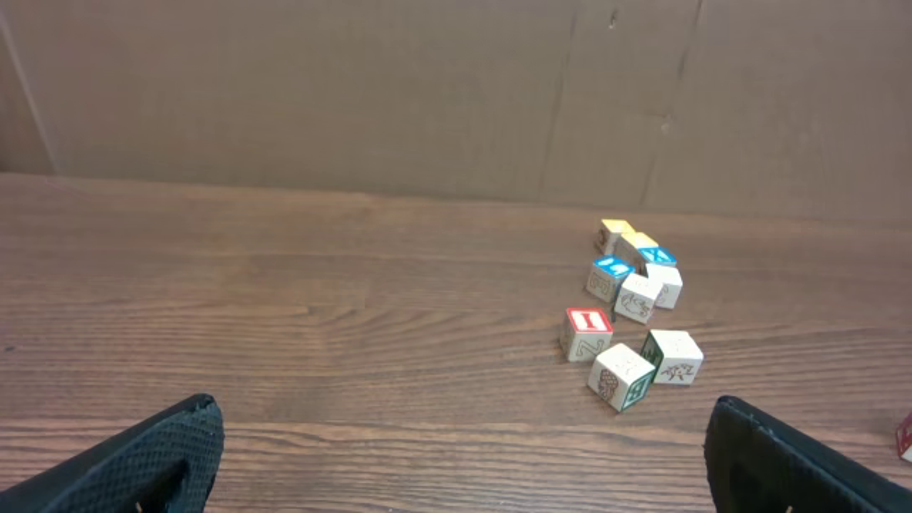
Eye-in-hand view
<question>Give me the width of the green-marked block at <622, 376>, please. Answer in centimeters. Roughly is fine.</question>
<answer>4 centimeters</answer>
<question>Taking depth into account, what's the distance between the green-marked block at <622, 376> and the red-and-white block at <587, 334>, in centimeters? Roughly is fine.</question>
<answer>5 centimeters</answer>
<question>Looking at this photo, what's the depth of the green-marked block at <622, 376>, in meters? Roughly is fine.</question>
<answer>0.31 meters</answer>
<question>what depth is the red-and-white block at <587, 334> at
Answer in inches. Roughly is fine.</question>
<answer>14 inches</answer>
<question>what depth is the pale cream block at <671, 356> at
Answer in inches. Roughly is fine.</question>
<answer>13 inches</answer>
